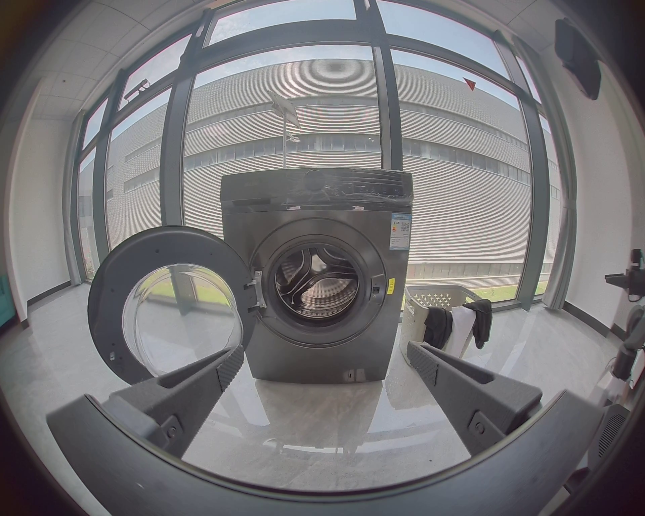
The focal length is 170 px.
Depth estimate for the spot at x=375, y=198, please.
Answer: 46.2 cm.
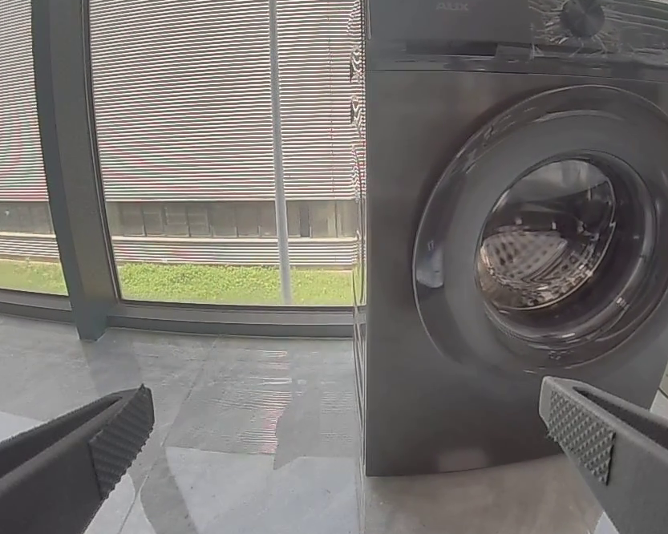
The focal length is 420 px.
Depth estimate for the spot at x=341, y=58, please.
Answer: 97.2 cm.
